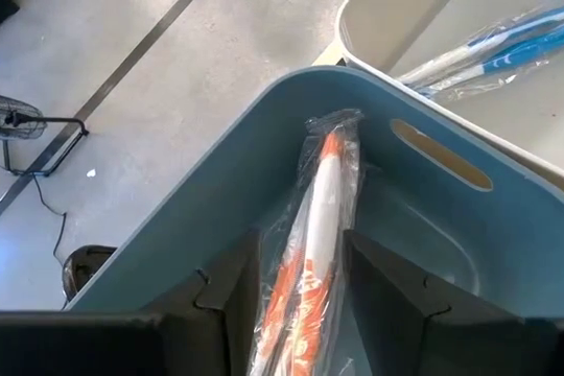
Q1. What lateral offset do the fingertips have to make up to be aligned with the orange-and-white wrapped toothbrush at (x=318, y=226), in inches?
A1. Probably 0.4 inches to the right.

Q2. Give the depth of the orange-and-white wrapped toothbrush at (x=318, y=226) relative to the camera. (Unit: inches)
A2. The camera is 6.3 inches from the orange-and-white wrapped toothbrush at (x=318, y=226).

